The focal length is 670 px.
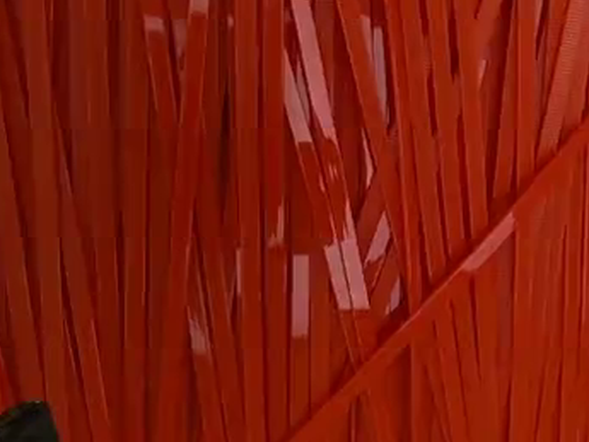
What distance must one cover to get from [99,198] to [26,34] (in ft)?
0.16

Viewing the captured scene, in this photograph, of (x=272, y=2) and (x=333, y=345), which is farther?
(x=333, y=345)

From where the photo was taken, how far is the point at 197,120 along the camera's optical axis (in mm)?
196

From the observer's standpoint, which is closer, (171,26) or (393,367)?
(171,26)

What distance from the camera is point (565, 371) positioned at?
9.06 inches

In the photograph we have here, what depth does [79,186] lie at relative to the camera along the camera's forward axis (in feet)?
0.66

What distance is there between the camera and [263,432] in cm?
22.0

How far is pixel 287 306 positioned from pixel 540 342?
8.9cm

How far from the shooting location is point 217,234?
8.11 inches

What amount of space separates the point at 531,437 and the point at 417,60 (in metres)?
0.14

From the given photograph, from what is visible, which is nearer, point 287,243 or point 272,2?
point 272,2

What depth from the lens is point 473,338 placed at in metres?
0.22

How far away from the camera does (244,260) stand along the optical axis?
20.8 centimetres

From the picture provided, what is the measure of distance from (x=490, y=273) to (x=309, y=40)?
96 mm

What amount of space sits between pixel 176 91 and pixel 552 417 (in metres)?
0.17

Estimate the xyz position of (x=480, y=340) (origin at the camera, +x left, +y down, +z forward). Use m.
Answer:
(-0.063, 0.041, 0.222)

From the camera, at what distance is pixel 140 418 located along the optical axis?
215mm

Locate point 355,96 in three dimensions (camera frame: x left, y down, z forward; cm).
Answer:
(-1.9, -3.8, 20.4)

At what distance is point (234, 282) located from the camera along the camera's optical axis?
0.694 ft

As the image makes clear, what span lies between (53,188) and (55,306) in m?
0.04

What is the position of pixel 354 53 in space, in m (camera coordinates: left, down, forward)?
(-0.018, -0.050, 0.195)
